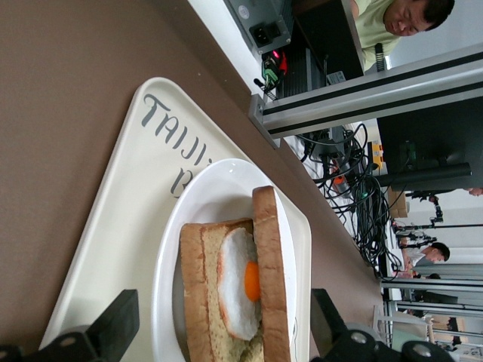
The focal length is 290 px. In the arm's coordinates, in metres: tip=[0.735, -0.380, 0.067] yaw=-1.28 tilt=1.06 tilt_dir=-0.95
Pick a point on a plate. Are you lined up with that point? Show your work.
Plate: pixel (198, 204)
Where the gripper would land if lowered straight down: (166, 289)
Error right in the image ≈ 0.039 m
Error up in the image ≈ 0.059 m
Image right, in the arm's axes = (cos(yaw), sin(yaw)) = (cos(-1.28), sin(-1.28)) = (0.287, -0.958)
Image up, in the arm's axes = (-sin(yaw), cos(yaw)) = (0.958, 0.287)
Move = error right × image right + error up × image up = 0.039 × (0.287, -0.958) + 0.059 × (0.958, 0.287) = (0.068, -0.020) m
New position = tip + move = (0.735, -0.380) + (0.068, -0.020) = (0.803, -0.400) m
Length of the move = √(0.068² + (-0.020)²) = 0.071 m
Lined up (within 0.02 m)? 0.071 ≥ 0.02, so no
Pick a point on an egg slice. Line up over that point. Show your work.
Egg slice: pixel (240, 283)
Where the gripper would land if lowered straight down: (166, 289)
Error right in the image ≈ 0.066 m
Error up in the image ≈ -0.003 m
Image right, in the arm's axes = (cos(yaw), sin(yaw)) = (cos(-1.28), sin(-1.28)) = (0.287, -0.958)
Image up, in the arm's axes = (-sin(yaw), cos(yaw)) = (0.958, 0.287)
Move = error right × image right + error up × image up = 0.066 × (0.287, -0.958) + (-0.003) × (0.958, 0.287) = (0.016, -0.064) m
New position = tip + move = (0.735, -0.380) + (0.016, -0.064) = (0.751, -0.444) m
Length of the move = √(0.016² + (-0.064)²) = 0.066 m
Lined up to begin with (within 0.02 m)? 0.066 ≥ 0.02, so no
